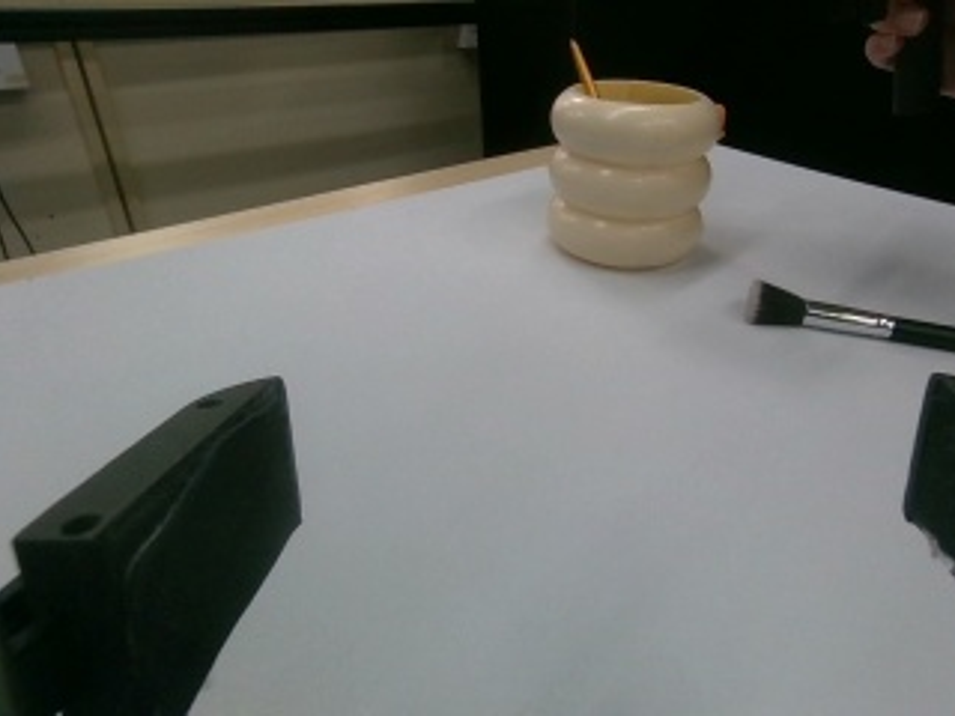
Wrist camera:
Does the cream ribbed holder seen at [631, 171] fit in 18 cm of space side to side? yes
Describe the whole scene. A white table surface with a light wood-colored edge fills most of the view, with a gripper's two dark jaws in the foreground. Toward the back stands a glossy cream holder made of three stacked rounded rings, with a thin yellow-orange stick poking out of it, and a black makeup brush with a silver band lies to the right. Behind the table are beige panels on the left and a dark area on the right, where part of someone's hand can be seen.
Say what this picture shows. A robot gripper's dark jaws are open over a white tabletop that holds a cream ribbed holder and a black makeup brush.
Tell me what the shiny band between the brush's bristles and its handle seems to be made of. Silvery metal
